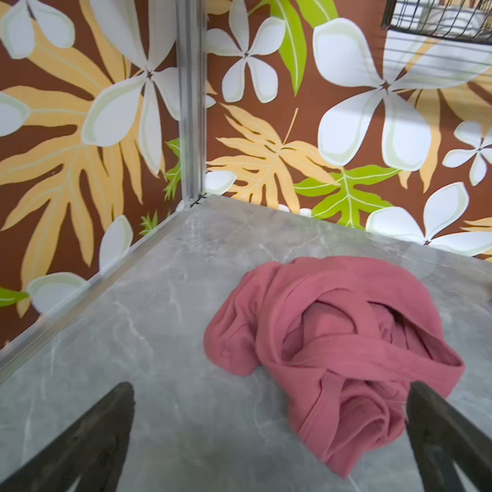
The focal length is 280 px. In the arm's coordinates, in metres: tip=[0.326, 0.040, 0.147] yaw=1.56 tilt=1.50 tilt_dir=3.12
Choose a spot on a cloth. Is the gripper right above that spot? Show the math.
Cloth: pixel (338, 340)
Going straight down, the gripper lands: below the image
Gap right in the image ≈ 0.066 m
Gap up in the image ≈ 0.096 m
Image right, in the arm's axes = (cos(yaw), sin(yaw)) = (cos(1.56), sin(1.56)) = (0.011, 1.000)
Image up, in the arm's axes = (-sin(yaw), cos(yaw)) = (-1.000, 0.011)
Move = gap right * image right + gap up * image up = 0.066 * (0.011, 1.000) + 0.096 * (-1.000, 0.011) = (-0.095, 0.067) m
Goal = tip + move = (0.326, 0.040) + (-0.095, 0.067) = (0.231, 0.107) m
Length of the move = sqrt((-0.095)^2 + 0.067^2) = 0.116 m
Lined up (within 0.02 m)? 0.116 >= 0.02, so no
